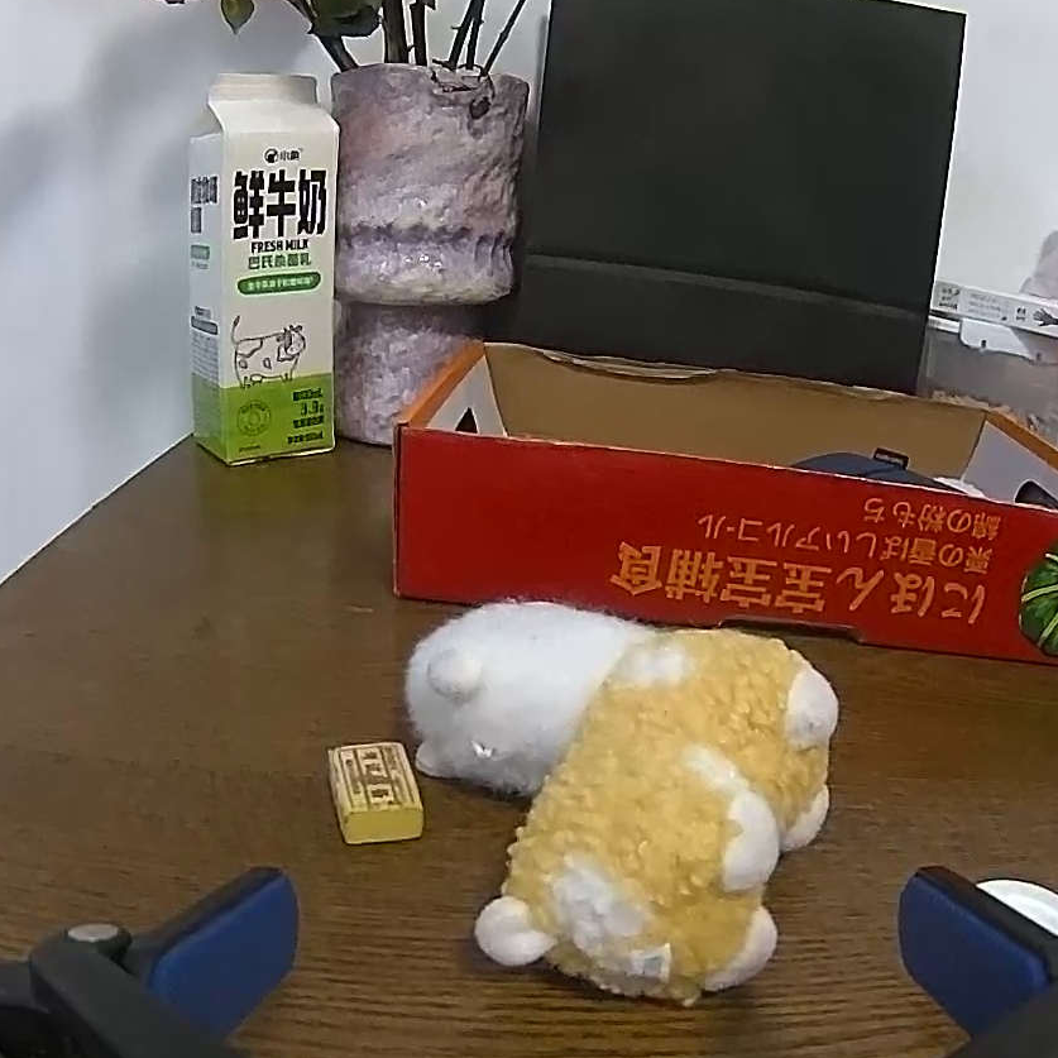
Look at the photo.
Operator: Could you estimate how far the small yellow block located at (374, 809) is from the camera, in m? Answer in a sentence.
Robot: Looking through the camera, the small yellow block located at (374, 809) is about 0.236 m away.
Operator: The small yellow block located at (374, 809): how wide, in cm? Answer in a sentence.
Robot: The small yellow block located at (374, 809) is roughly 2.3 cm across.
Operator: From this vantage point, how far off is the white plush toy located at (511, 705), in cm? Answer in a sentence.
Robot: The white plush toy located at (511, 705) is at a depth of 24.1 cm.
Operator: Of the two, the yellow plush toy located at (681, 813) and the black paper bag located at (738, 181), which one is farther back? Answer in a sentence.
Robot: From the camera's viewpoint, the farther of the yellow plush toy located at (681, 813) and the black paper bag located at (738, 181) is the black paper bag.
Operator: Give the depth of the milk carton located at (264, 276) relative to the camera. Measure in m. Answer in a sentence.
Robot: The distance from the camera to the milk carton located at (264, 276) is 0.482 m.
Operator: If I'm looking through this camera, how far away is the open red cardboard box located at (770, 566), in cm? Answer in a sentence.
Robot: Seen from the camera, the open red cardboard box located at (770, 566) lies at a depth of 36.3 cm.
